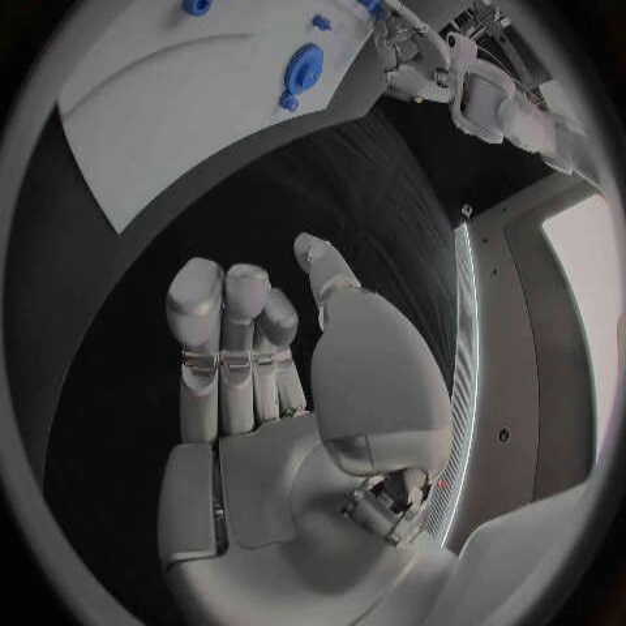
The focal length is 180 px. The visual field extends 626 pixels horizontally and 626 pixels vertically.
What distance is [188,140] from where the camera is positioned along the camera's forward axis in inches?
4.37
